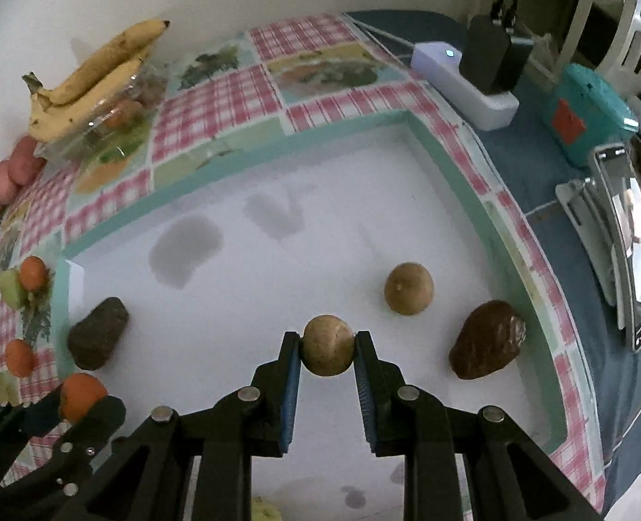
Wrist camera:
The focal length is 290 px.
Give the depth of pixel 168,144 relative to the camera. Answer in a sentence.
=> Measured from the camera, pixel 168,144 is 8.5 inches away.
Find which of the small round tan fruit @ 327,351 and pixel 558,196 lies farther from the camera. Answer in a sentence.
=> Of the small round tan fruit @ 327,351 and pixel 558,196, the more distant from the viewpoint is pixel 558,196.
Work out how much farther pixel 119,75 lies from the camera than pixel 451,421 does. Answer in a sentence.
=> Relative to the camera, pixel 119,75 is deeper than pixel 451,421 by 5.5 inches.
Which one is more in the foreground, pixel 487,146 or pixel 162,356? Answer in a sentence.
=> The nearer to the camera, of pixel 487,146 and pixel 162,356, is pixel 162,356.
